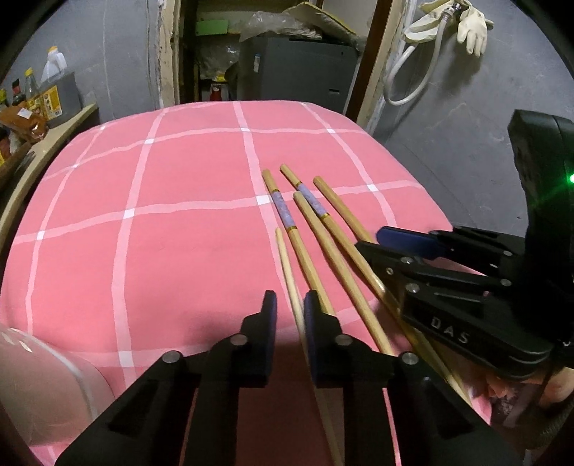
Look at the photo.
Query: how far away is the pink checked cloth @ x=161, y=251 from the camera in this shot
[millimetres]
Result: Close to 125 millimetres.
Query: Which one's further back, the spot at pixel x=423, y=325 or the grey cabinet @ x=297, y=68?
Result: The more distant is the grey cabinet @ x=297, y=68.
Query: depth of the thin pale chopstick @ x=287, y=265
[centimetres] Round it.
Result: Somewhere near 14 centimetres.
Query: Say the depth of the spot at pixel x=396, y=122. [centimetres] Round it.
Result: The camera is 72 centimetres from the spot at pixel x=396, y=122.
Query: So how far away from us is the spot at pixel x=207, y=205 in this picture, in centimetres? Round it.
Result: The spot at pixel x=207, y=205 sits about 15 centimetres away.
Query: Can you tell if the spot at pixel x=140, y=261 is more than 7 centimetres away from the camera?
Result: yes
